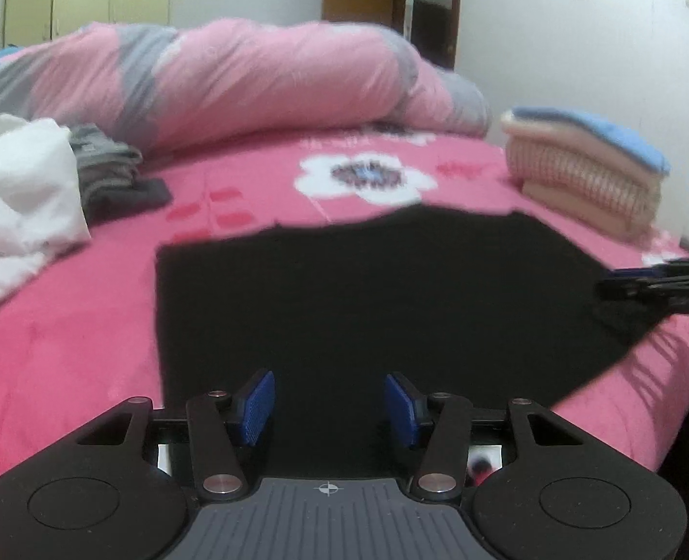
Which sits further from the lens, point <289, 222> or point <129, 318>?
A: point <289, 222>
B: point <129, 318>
A
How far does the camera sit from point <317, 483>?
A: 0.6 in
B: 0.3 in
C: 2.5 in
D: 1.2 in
C
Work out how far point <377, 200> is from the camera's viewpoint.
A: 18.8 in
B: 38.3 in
A
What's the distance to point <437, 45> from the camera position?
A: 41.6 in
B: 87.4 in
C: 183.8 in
B
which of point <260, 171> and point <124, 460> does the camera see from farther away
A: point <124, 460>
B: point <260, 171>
B
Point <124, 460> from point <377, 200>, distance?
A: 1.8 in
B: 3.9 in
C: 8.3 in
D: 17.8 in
D
